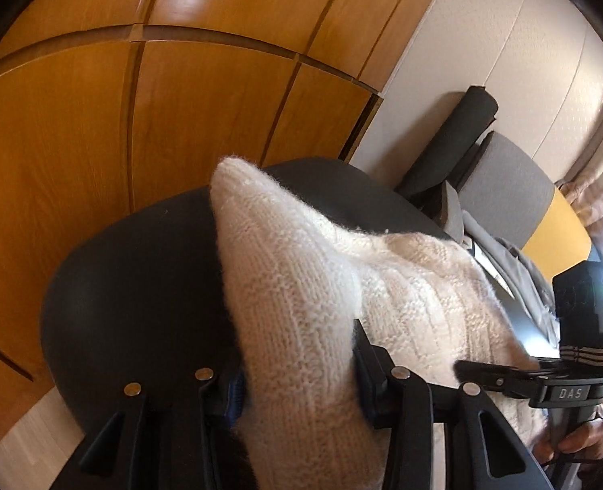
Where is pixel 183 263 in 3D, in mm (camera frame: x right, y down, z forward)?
(-93, 14, 179)

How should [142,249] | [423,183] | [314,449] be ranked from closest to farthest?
1. [314,449]
2. [142,249]
3. [423,183]

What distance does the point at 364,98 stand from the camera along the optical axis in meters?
0.744

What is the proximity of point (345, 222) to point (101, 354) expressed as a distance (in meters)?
0.295

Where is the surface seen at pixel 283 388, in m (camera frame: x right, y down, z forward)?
(-0.006, 0.047, 0.070)

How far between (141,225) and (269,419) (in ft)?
0.654

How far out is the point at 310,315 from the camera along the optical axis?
81 mm

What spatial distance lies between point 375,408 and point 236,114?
0.484m

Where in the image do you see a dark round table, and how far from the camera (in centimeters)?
(137, 293), 14.5 centimeters

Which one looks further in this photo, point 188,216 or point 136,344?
point 188,216

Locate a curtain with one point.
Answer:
[600, 197]

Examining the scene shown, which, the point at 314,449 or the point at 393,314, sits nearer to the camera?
the point at 314,449

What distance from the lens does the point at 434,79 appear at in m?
0.814

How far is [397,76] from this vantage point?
34.96 inches

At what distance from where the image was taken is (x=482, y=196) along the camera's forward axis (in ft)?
2.470

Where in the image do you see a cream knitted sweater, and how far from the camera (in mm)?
[306,293], 86 mm

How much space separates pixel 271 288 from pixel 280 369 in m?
0.028

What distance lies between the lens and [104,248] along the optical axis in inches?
6.16

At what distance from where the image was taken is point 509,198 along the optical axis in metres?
0.698

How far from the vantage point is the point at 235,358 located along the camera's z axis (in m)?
0.079
